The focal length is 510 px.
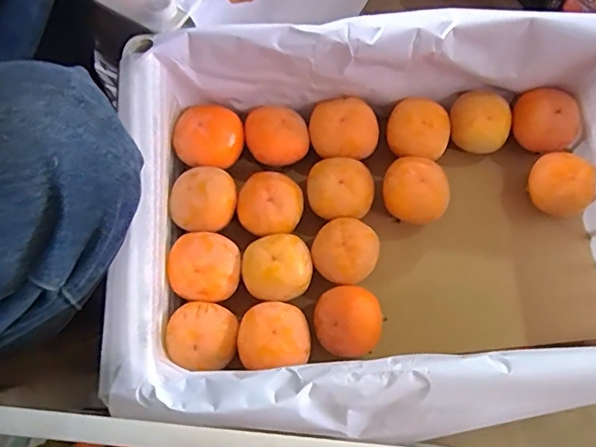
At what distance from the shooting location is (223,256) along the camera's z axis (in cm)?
43.4

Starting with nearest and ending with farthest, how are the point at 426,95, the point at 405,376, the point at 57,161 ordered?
the point at 57,161, the point at 405,376, the point at 426,95

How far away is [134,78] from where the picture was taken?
1.366 ft

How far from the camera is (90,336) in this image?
54.7cm

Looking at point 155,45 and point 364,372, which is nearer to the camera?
point 364,372

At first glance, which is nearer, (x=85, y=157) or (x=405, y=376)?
(x=85, y=157)

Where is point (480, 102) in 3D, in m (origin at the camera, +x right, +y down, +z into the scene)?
(0.167, -0.111, 0.461)

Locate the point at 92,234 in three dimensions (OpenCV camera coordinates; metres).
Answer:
(-0.118, 0.007, 0.310)

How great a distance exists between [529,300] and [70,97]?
0.38 meters

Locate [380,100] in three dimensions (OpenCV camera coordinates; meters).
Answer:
(0.080, -0.116, 0.487)

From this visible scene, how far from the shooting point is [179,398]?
0.33 meters

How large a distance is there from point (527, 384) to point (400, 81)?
0.916 ft

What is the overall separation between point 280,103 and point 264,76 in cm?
4.3

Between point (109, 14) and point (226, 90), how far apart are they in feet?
0.36

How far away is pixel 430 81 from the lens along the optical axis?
0.46 m

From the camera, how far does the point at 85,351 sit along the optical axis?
53.9cm

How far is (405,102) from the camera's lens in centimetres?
47.4

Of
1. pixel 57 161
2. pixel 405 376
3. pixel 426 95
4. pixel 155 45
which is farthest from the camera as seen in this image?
pixel 426 95

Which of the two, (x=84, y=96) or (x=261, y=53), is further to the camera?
(x=261, y=53)

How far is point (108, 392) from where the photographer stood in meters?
0.33

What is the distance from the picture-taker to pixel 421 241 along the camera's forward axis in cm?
47.4

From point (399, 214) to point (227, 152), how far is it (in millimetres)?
165

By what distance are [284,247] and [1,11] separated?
0.851ft
